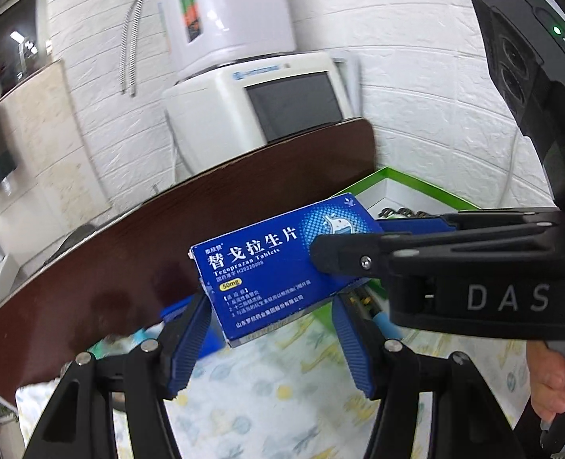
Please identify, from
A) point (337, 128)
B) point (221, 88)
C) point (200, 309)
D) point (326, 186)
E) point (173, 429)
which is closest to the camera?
point (200, 309)

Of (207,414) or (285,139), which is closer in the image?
(207,414)

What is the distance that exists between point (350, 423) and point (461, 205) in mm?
339

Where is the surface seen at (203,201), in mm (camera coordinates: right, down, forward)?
(-84, -30, 250)

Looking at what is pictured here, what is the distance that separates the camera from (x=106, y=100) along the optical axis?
0.481m

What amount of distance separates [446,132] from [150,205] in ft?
1.313

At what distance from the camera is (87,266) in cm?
19.3

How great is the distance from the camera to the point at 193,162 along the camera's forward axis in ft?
1.753

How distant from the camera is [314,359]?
0.234m

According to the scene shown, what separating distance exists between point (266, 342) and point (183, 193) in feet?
0.618

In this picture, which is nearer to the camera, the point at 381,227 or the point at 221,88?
the point at 381,227

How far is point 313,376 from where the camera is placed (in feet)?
0.717

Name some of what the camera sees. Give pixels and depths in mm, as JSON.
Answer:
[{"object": "printed white cloth", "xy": [274, 413], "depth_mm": 190}, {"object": "blue tablet box", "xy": [270, 278], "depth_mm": 115}]

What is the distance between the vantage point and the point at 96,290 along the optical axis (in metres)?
0.206

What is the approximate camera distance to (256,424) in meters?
0.182

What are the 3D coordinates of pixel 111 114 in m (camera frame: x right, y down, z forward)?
(-0.483, -0.335, 0.512)

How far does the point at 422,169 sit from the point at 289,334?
1.079 feet

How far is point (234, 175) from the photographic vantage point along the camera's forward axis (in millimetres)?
260
